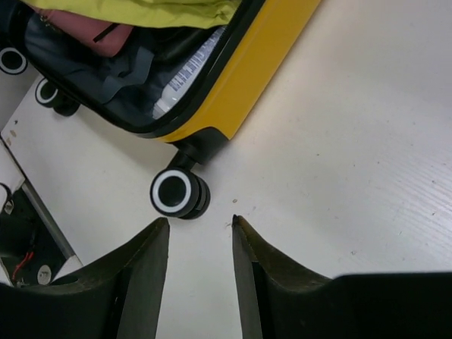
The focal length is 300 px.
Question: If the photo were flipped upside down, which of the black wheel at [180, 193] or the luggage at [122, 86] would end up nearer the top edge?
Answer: the black wheel

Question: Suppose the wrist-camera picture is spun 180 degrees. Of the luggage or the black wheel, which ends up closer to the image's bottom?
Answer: the luggage

